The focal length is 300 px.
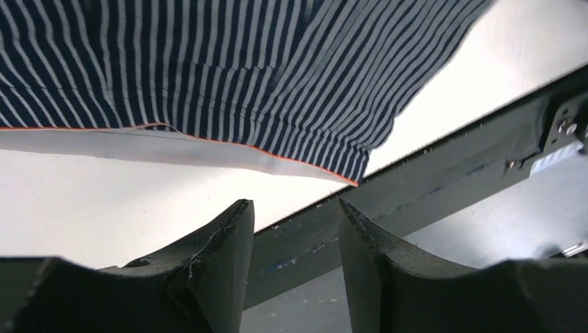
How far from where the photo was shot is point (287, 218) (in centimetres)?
27.6

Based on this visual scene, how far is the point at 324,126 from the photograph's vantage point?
20.7 cm

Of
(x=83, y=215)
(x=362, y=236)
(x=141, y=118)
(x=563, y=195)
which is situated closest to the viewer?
(x=362, y=236)

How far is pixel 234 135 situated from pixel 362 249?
0.389 feet

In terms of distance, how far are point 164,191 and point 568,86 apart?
1.123ft

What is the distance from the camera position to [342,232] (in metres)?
0.135

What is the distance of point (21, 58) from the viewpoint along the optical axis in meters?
0.132

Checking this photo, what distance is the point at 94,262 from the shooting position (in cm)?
24.1

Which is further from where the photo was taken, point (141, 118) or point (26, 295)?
point (141, 118)

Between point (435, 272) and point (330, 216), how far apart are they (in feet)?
0.751

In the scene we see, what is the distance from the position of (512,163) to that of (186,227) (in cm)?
32.9

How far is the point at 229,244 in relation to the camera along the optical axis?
9.6cm

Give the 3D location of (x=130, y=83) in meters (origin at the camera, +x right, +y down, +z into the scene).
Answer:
(-0.087, -0.045, 0.153)

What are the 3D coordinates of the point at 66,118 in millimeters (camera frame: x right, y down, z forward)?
(-122, -27, 155)

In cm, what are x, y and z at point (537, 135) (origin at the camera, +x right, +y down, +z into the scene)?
(23.7, -3.4, 29.2)

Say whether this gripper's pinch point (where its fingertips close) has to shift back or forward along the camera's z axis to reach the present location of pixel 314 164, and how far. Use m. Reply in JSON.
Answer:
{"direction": "forward", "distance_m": 0.068}

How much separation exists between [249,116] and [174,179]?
0.072 metres

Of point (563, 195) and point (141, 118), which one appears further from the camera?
point (563, 195)

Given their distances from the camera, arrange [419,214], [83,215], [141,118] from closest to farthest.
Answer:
[141,118]
[83,215]
[419,214]

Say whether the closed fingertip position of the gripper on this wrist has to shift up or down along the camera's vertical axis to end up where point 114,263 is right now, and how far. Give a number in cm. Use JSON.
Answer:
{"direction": "down", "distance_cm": 6.0}

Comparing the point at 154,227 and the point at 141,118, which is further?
the point at 154,227

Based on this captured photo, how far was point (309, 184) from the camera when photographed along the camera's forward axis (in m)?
0.247

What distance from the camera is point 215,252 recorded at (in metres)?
0.082

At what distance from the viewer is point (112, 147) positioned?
0.579ft

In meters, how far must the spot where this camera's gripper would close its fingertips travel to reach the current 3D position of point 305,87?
0.077

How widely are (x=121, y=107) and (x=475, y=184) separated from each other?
334mm

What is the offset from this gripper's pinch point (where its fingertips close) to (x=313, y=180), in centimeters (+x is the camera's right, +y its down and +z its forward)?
(1.3, -0.9, 9.6)
